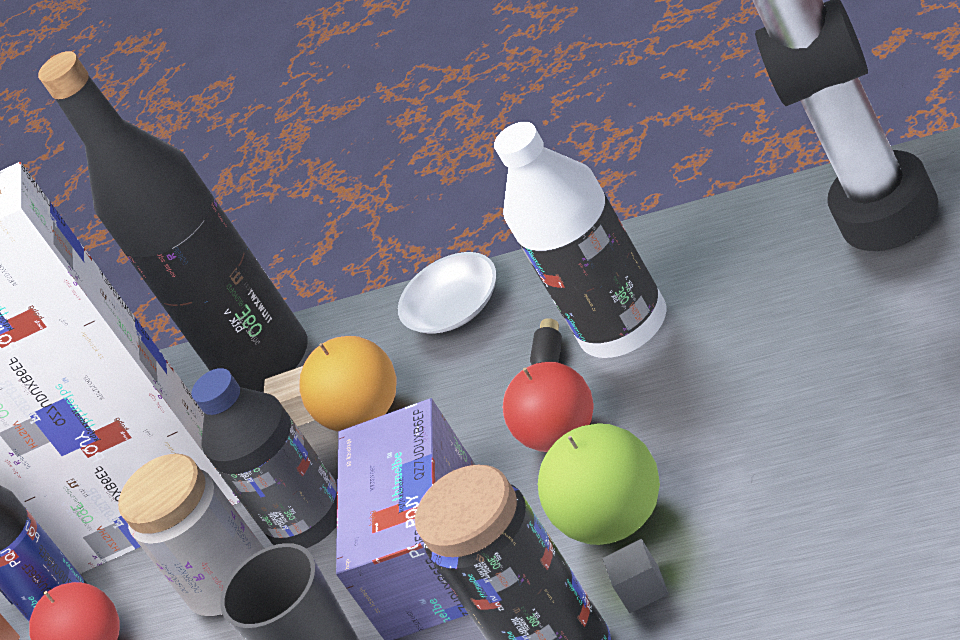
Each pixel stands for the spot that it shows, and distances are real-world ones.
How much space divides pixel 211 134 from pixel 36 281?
219.9cm

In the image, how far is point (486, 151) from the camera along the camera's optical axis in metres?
3.711

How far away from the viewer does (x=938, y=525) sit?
5.549ft

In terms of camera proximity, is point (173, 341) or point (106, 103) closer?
point (106, 103)

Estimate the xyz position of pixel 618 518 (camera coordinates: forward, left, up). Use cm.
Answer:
(176.2, -8.7, -12.5)

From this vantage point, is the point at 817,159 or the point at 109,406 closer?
the point at 109,406

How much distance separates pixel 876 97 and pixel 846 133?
1627 millimetres

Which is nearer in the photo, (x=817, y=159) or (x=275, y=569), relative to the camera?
(x=275, y=569)

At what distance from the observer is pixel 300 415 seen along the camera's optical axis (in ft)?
6.636

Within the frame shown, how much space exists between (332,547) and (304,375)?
0.425ft

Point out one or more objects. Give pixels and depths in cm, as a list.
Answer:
- plug [546, 342]: 194.3 cm
- box [78, 384]: 191.2 cm

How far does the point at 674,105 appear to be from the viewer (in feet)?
11.813

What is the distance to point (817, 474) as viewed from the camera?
1.766 m

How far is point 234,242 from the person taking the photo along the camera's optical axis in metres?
2.023

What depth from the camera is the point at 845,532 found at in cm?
172.1

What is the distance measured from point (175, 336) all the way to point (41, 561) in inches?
70.49

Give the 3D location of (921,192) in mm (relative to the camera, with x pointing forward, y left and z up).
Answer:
(1866, -295, 85)

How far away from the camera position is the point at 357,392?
6.407ft
